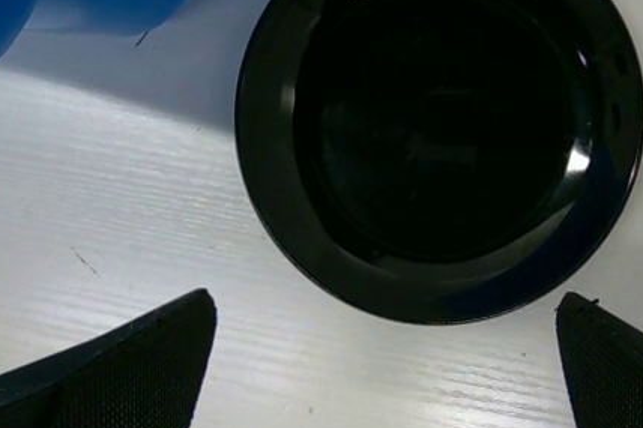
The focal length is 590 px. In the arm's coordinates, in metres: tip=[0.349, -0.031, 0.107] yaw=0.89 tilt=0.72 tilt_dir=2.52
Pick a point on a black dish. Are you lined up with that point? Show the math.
Black dish: at (442, 114)
Going straight down, the gripper lands at: (404, 244)
Error right in the picture ≈ 0.014 m
Error up in the picture ≈ 0.050 m
Picture right, in the arm's axes = (cos(yaw), sin(yaw)) = (cos(0.89), sin(0.89)) = (0.629, 0.777)
Picture up, in the arm's axes = (-sin(yaw), cos(yaw)) = (-0.777, 0.629)
Move = error right × picture right + error up × picture up = 0.014 × (0.629, 0.777) + 0.050 × (-0.777, 0.629) = (-0.030, 0.042) m
Target = tip + move = (0.349, -0.031) + (-0.030, 0.042) = (0.319, 0.011) m
Distance to move = √((-0.030)² + 0.042²) = 0.052 m
Lined up (within 0.02 m)? 0.052 ≥ 0.02, so no
